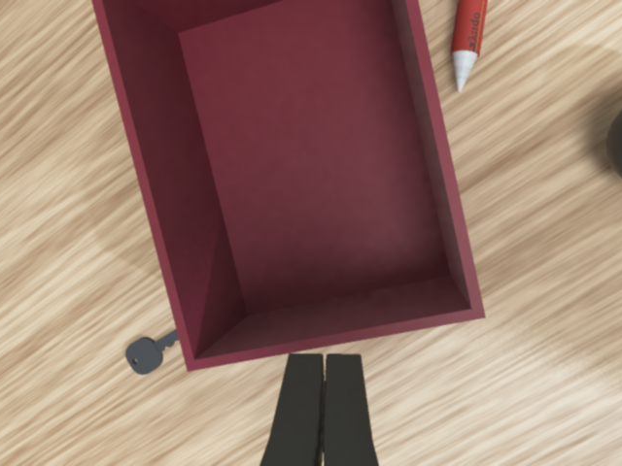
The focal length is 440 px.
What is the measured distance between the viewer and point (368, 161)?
10.34 inches

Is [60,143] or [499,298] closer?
[499,298]

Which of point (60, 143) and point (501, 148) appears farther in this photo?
point (60, 143)

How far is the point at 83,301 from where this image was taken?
313 millimetres

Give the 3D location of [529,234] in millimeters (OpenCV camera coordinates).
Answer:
(128, 1, 251)

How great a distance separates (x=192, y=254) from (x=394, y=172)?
0.405ft

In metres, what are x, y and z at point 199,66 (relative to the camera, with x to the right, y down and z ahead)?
(-0.068, -0.103, 0.278)

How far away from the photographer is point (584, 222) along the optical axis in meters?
0.245

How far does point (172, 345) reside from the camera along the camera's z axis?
300 millimetres

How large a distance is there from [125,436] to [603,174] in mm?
351

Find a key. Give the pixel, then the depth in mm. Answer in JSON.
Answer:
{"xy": [149, 352], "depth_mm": 303}

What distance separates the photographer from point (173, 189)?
0.754 feet

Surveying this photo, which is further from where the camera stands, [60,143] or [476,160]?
[60,143]

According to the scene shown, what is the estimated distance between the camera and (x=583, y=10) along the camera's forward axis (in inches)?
9.24

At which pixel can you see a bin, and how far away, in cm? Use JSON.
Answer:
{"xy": [291, 171], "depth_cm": 27.2}

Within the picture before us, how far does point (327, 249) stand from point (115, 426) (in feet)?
0.649

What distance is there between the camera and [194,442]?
306 mm

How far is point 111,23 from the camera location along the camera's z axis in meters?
0.208

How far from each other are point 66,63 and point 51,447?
0.878 ft
